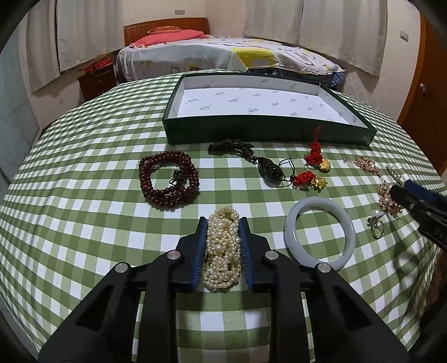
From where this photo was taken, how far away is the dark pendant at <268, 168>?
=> roughly 6.3 inches
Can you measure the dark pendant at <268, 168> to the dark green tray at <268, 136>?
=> roughly 2.3 inches
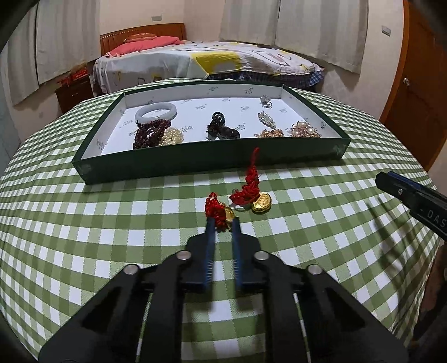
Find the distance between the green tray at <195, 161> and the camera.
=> roughly 6.2 inches
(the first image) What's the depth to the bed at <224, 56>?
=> roughly 19.7 inches
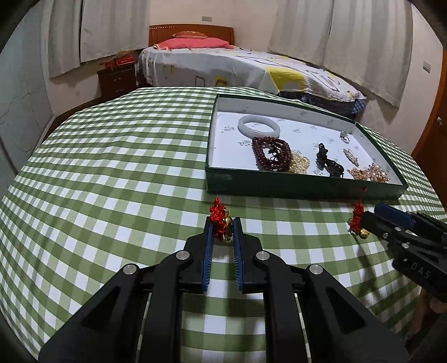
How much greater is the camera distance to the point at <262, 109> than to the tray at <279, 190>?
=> roughly 5.7 inches
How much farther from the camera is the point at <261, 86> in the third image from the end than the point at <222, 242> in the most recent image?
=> 8.0 inches
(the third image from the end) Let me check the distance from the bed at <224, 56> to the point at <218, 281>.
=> roughly 25.6 inches
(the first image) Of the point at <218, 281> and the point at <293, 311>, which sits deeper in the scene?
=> the point at <218, 281>
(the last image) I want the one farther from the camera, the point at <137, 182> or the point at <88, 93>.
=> the point at <88, 93>
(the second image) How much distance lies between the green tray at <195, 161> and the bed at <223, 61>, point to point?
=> roughly 21.7 inches
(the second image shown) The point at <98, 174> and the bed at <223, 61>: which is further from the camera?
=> the bed at <223, 61>
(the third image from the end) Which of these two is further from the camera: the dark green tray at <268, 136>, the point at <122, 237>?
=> the dark green tray at <268, 136>
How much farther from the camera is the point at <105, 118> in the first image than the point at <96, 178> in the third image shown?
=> 3.5 inches
